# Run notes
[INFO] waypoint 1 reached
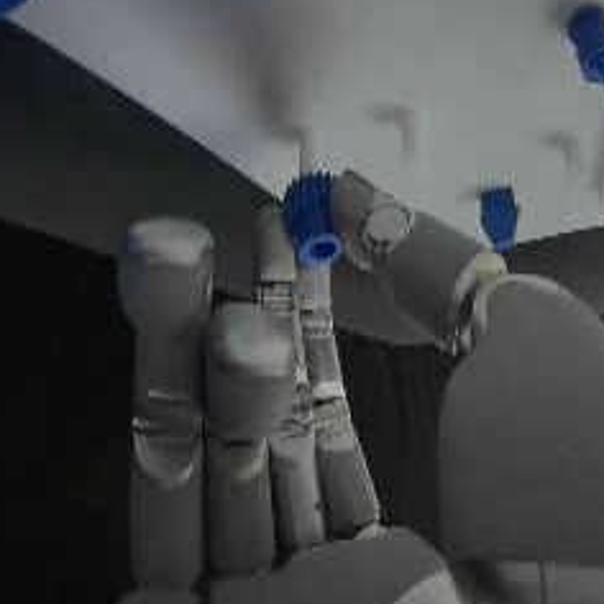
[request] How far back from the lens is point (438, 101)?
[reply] 11.3 centimeters
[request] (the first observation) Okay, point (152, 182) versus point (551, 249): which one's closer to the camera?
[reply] point (152, 182)
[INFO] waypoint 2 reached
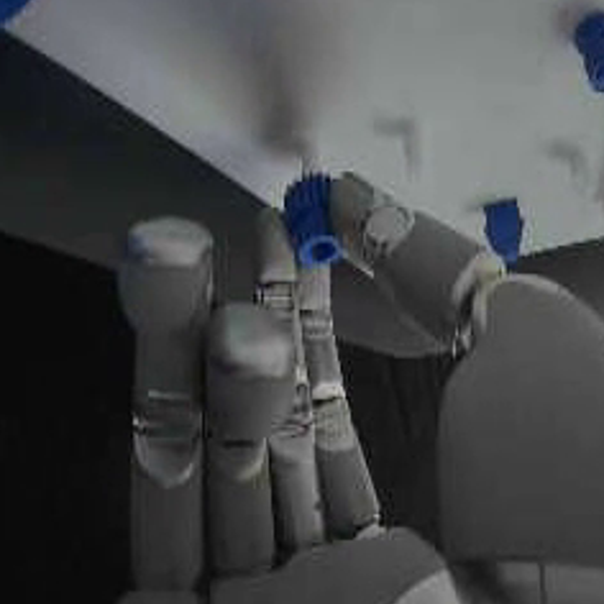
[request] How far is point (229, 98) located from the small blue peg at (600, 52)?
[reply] 11.5 centimeters
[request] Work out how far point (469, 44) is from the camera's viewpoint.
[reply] 8.5 centimeters
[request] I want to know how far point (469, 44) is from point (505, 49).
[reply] 1.2 centimeters
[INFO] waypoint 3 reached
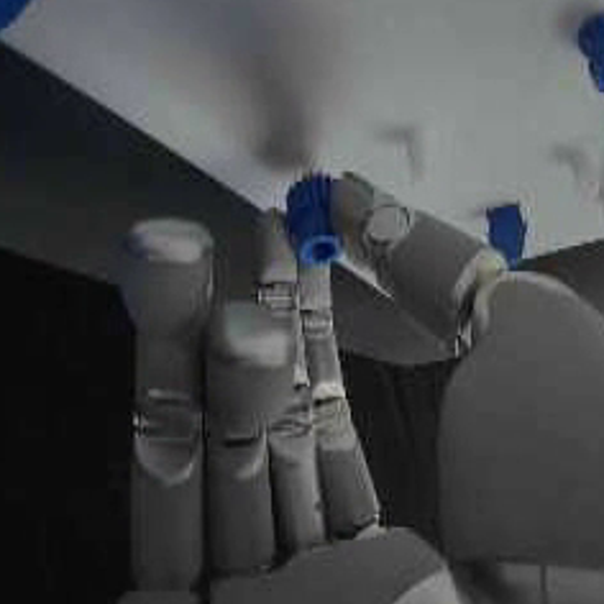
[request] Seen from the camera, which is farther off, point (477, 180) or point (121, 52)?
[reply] point (477, 180)
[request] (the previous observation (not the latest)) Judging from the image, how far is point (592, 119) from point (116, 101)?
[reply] 17.7 centimeters
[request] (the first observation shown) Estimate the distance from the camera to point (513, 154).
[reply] 13.3 centimeters
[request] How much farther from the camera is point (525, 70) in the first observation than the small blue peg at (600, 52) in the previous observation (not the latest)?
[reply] 3.0 centimeters
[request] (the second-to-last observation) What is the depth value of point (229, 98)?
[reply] 11.2 centimeters
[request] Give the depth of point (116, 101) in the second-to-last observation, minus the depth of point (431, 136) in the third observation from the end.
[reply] -2.1 centimeters
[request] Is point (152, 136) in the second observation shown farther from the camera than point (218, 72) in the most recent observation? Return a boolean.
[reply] true
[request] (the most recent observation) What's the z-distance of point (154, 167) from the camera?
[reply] 13.8 centimeters
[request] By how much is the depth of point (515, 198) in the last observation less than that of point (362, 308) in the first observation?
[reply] 27.0 centimeters
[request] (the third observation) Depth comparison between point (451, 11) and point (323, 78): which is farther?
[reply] point (323, 78)
